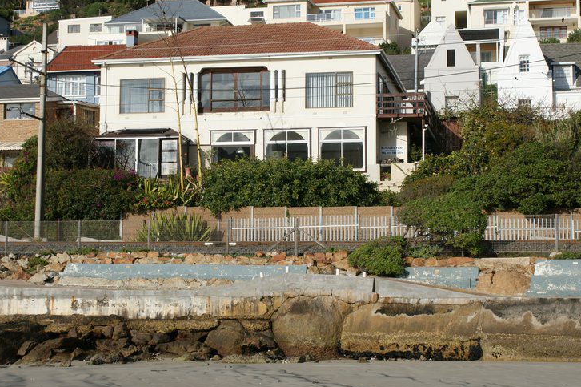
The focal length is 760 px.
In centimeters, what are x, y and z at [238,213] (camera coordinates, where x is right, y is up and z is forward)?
(-210, -80, 3033)

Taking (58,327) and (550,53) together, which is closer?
(58,327)

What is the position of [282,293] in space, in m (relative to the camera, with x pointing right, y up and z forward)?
(-0.20, -2.69, 20.35)

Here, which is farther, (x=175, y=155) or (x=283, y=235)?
(x=175, y=155)

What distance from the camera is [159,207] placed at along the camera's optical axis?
31218mm

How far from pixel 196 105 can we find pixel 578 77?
99.6 ft

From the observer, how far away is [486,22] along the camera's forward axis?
3054 inches

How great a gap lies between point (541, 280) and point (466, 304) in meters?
3.64

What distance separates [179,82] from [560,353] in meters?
26.3

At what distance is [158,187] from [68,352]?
1486 cm

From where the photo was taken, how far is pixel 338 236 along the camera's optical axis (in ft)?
89.1

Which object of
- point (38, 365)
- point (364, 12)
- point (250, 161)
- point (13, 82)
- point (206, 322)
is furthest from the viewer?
point (364, 12)

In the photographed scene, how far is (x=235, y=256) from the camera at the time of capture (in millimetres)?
25431

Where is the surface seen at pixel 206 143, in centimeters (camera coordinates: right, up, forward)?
(-419, 250, 3766)

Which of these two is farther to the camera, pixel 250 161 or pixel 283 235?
pixel 250 161

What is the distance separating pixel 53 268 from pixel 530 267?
15398 millimetres

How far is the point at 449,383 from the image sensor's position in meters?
14.0

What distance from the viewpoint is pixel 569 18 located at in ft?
248

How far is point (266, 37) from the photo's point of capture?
40.1 m

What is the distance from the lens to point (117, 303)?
20.9m

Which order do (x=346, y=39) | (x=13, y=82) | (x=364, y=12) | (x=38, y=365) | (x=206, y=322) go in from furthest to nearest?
(x=364, y=12)
(x=13, y=82)
(x=346, y=39)
(x=206, y=322)
(x=38, y=365)

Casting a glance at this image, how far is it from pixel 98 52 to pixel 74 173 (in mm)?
29799

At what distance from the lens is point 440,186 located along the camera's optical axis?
101 ft
